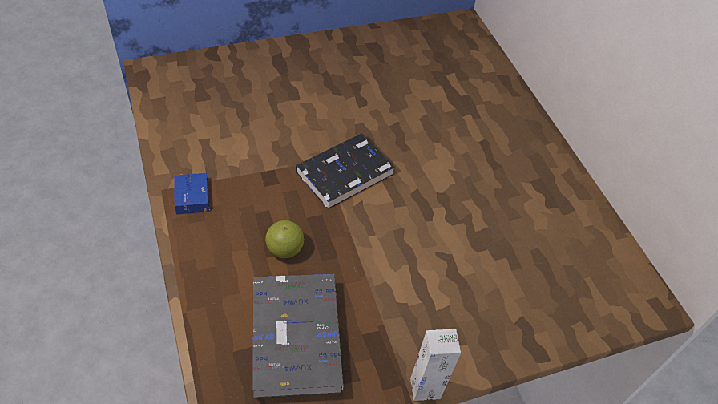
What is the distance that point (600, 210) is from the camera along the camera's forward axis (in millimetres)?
1477

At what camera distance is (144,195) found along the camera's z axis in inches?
99.31

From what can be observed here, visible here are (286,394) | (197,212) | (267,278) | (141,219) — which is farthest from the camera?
(141,219)

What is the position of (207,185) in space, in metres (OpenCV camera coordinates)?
(-0.318, -0.034, 1.398)

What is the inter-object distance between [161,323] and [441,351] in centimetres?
141.8

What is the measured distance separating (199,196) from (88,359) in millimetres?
1033

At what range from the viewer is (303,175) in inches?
57.25

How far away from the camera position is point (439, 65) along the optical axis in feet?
5.704

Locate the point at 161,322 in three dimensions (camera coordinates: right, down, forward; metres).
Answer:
(-0.652, 0.398, 2.205)

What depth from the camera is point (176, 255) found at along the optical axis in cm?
132.1

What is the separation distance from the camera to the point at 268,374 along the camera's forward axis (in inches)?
45.19

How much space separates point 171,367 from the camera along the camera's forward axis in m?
2.113

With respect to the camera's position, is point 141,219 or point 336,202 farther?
point 141,219

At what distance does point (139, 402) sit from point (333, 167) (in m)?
1.085

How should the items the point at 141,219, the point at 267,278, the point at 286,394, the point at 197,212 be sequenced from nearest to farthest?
the point at 286,394 < the point at 267,278 < the point at 197,212 < the point at 141,219

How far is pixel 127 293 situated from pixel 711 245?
1.779 meters

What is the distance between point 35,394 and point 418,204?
1.380 m

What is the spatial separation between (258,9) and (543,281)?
95.3cm

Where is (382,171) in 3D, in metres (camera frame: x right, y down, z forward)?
(0.052, -0.068, 1.466)

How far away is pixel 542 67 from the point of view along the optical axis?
1.633m

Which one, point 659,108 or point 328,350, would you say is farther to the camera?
point 659,108

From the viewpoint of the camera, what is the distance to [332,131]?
5.124 feet
